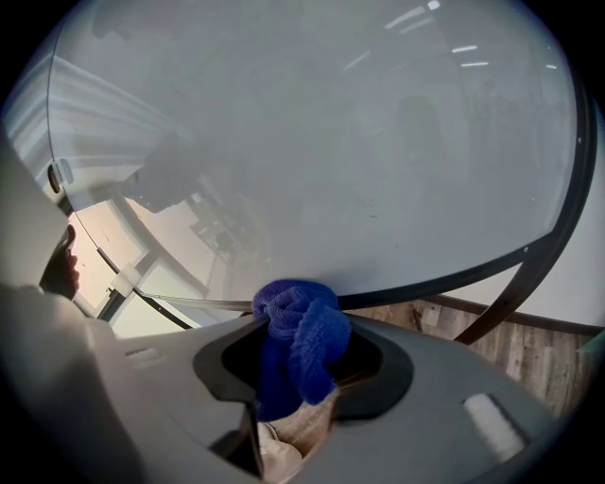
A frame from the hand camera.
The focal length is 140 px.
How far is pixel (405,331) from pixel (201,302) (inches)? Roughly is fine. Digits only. 10
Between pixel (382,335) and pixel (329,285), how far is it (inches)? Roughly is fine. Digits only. 2
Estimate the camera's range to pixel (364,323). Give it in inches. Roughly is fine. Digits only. 3
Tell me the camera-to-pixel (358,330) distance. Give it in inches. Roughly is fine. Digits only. 3
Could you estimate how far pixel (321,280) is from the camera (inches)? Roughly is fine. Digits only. 4
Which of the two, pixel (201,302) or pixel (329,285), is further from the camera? pixel (201,302)
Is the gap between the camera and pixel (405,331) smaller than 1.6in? no
